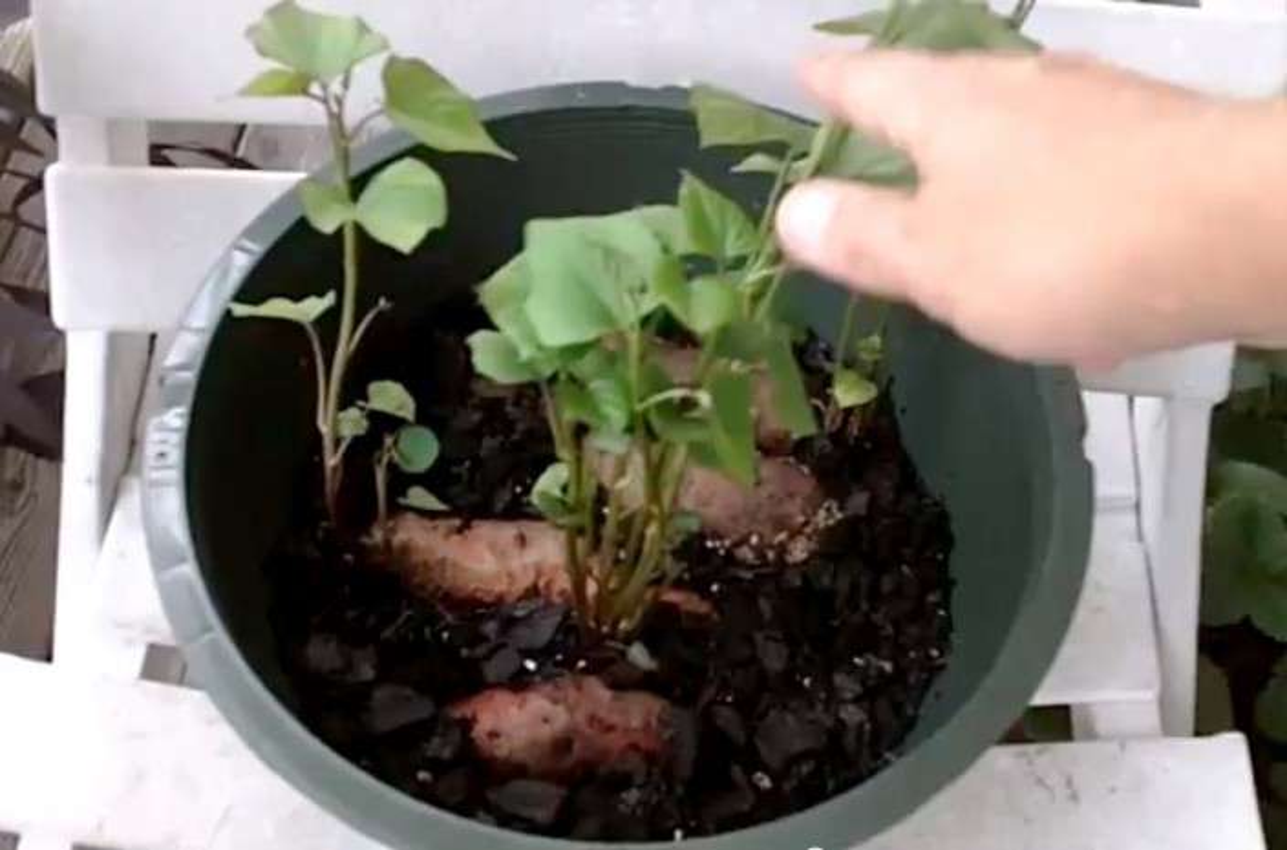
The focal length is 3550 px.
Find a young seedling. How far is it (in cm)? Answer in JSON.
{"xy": [627, 386], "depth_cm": 143.0}
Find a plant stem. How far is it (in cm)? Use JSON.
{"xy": [344, 309], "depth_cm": 153.2}
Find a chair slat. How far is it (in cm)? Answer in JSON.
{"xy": [143, 238], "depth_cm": 169.1}
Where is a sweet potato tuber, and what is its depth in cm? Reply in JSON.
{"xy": [494, 560], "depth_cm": 160.0}
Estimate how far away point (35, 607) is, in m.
2.177
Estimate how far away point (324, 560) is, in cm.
160.4
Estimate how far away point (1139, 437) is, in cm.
179.7
